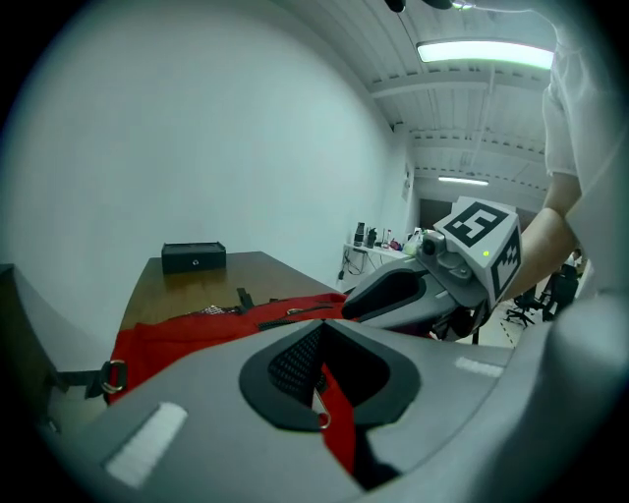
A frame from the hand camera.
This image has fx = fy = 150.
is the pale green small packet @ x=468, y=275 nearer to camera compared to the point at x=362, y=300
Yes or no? I don't see any pale green small packet in this image.
At which pixel can you see the black box, and how far away, in cm? x=194, y=256, 46cm
Please verify whether the lens is less than 40cm from the point at x=279, y=198. Yes or no? no
Depth check: is the point at x=342, y=113 in front of the point at x=341, y=301 from the camera's point of view? Yes or no? no
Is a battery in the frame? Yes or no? no
